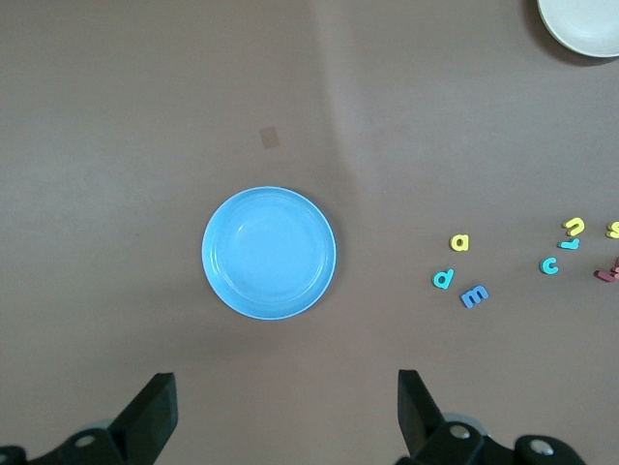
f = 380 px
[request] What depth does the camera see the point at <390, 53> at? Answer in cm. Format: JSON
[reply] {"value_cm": 54.3}
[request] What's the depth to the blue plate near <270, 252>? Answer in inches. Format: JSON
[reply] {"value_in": 22.5}
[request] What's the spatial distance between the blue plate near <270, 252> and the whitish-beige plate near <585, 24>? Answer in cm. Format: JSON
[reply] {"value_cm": 55.7}
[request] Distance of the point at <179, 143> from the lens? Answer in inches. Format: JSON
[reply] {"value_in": 22.2}
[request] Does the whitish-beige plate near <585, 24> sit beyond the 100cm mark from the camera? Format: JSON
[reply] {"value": false}
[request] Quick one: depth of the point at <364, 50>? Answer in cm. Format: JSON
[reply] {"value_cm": 54.4}
